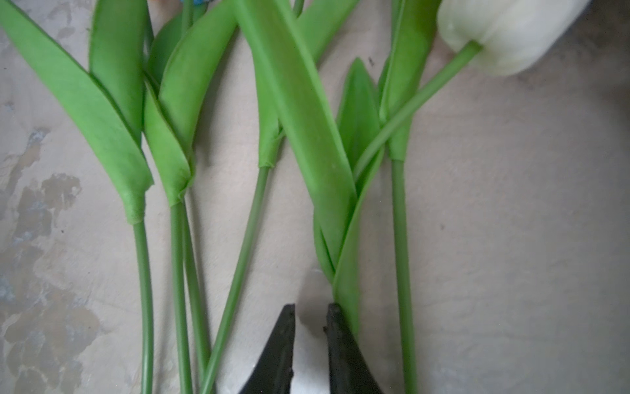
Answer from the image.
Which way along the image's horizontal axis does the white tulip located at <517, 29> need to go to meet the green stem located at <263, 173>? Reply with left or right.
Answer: Left
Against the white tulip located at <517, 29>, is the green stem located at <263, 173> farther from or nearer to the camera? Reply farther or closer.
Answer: Farther
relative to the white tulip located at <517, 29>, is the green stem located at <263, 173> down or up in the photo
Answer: Down
